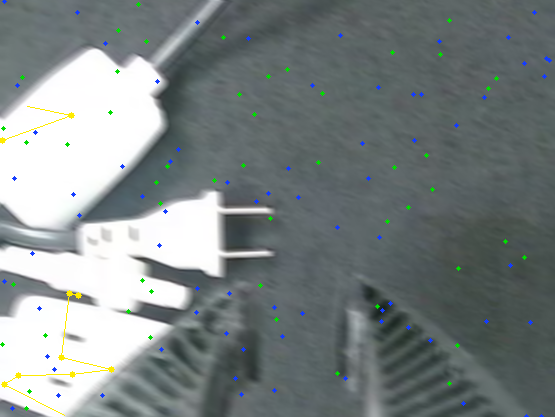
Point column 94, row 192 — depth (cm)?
19.3
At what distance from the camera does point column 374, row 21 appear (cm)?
21.1
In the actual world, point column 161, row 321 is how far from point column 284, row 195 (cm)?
5.1
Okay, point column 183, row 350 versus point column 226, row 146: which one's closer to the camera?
point column 183, row 350
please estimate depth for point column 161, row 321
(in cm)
19.5
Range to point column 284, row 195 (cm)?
20.1
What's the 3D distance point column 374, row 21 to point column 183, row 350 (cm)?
13.5
